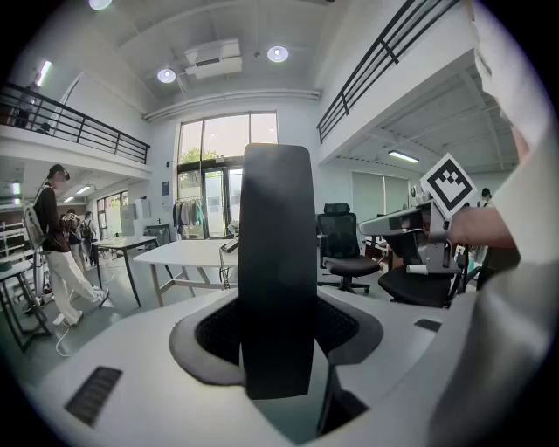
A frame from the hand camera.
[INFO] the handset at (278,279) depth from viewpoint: 0.09 m
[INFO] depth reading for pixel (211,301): 0.07 m
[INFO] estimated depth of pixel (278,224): 0.09 m
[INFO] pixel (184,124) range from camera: 3.54 m
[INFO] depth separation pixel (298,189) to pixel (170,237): 3.45 m
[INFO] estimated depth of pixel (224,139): 3.79 m
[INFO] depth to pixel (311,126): 3.60 m
